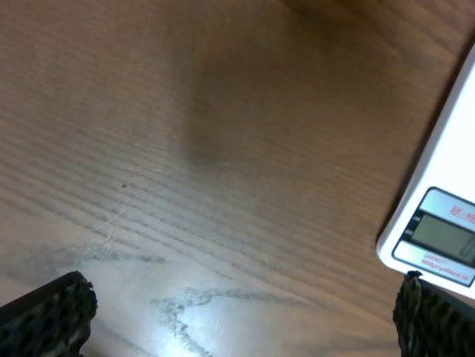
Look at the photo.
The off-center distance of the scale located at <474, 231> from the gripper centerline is 153mm to the right.
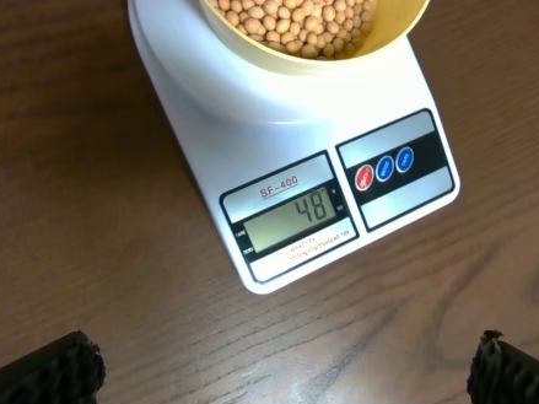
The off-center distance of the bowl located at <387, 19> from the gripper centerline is 47mm to the right.
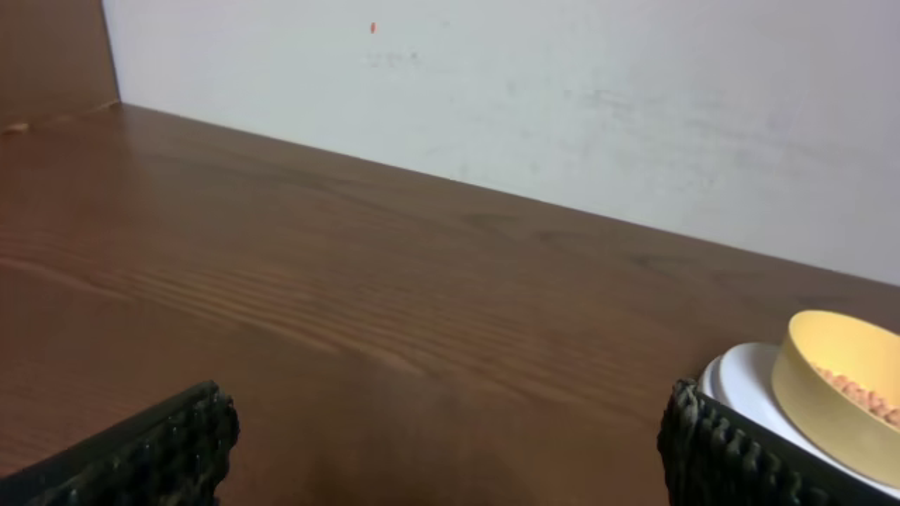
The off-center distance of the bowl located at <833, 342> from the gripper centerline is 275mm to the right.
